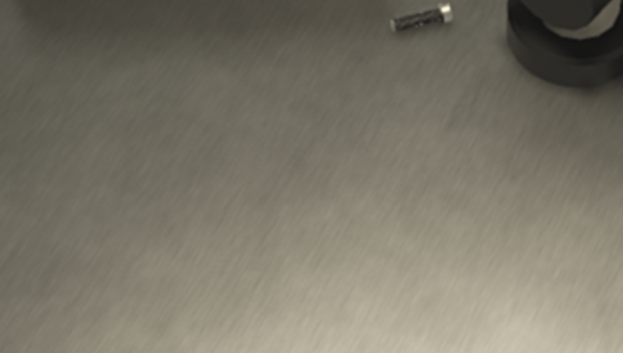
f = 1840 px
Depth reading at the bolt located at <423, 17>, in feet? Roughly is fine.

5ft

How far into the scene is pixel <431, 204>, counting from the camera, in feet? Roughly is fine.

4ft

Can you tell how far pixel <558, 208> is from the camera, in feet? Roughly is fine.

4ft

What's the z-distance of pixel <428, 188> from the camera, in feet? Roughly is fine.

4ft

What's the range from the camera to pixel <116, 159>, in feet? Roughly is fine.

5ft

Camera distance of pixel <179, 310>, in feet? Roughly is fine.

4ft

